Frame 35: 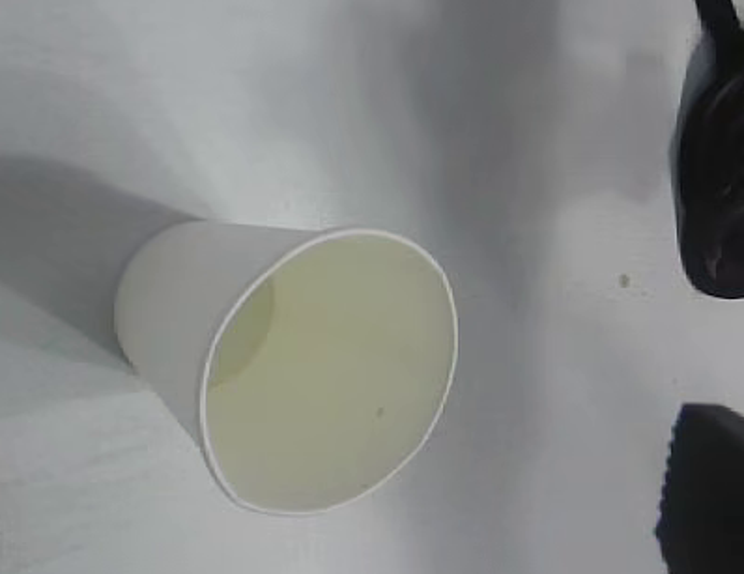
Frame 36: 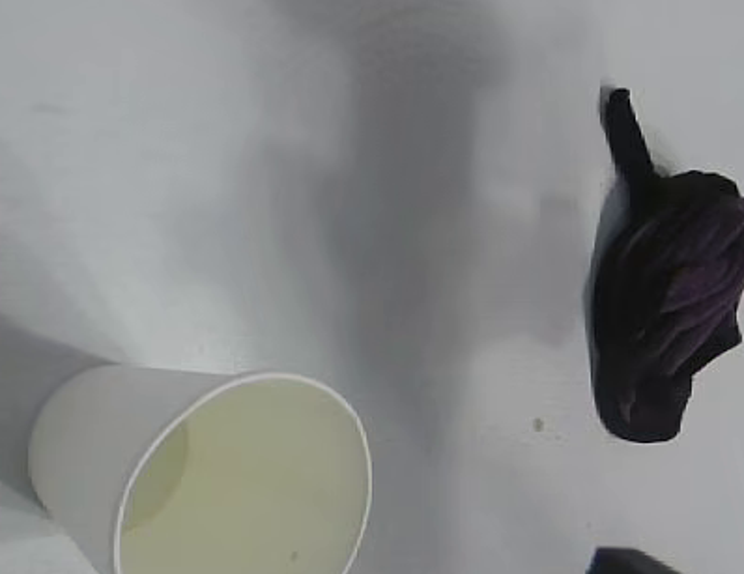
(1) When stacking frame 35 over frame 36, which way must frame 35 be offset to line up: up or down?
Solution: down
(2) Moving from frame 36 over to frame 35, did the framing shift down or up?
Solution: down
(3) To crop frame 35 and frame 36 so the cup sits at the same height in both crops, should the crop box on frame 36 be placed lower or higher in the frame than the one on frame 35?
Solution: lower
